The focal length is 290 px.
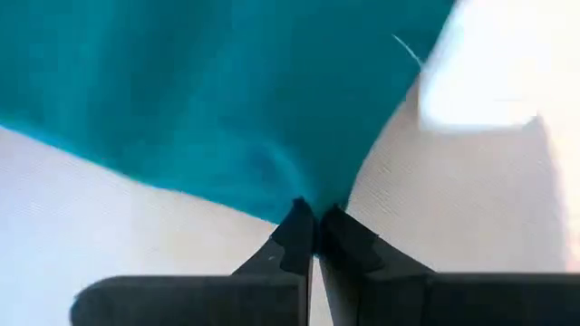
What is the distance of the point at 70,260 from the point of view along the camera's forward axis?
0.17m

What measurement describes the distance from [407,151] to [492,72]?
0.05 metres

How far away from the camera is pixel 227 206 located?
14.7 cm

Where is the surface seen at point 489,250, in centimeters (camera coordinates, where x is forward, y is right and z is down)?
(13.1, 9.1, 3.9)

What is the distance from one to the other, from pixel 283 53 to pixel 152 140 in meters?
0.08

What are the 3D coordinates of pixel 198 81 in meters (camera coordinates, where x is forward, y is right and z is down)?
(0.133, -0.040, -0.037)

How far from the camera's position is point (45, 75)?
0.466ft

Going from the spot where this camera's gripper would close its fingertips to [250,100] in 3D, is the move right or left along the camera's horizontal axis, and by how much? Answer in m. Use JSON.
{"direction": "left", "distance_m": 0.027}

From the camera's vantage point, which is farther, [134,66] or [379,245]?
[134,66]

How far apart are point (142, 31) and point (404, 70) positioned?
0.380 ft

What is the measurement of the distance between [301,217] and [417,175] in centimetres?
7.0

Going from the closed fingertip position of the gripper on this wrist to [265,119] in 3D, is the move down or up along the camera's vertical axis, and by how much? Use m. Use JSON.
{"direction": "up", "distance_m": 0.039}

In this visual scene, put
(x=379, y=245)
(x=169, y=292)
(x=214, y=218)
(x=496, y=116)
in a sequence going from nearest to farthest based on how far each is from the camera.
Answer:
(x=169, y=292) → (x=379, y=245) → (x=496, y=116) → (x=214, y=218)

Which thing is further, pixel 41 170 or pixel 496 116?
pixel 41 170

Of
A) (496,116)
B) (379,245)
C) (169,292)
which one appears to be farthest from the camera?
(496,116)

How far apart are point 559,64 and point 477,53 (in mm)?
31

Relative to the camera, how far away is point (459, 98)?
12.3 cm

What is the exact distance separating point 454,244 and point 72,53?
19.8 centimetres

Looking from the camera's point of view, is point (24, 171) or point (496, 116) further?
point (24, 171)

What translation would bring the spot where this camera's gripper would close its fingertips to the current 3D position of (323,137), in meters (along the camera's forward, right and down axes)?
(0.024, 0.006, -0.031)

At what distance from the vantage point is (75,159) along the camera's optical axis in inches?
6.15

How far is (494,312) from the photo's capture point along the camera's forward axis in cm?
3.6

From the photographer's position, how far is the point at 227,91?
13.2cm

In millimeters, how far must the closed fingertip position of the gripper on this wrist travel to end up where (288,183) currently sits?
29

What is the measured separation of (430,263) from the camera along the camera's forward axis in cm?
13.6

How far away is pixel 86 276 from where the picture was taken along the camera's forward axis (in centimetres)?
16.7

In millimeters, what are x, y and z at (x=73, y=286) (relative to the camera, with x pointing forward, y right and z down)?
(170, -124, 72)
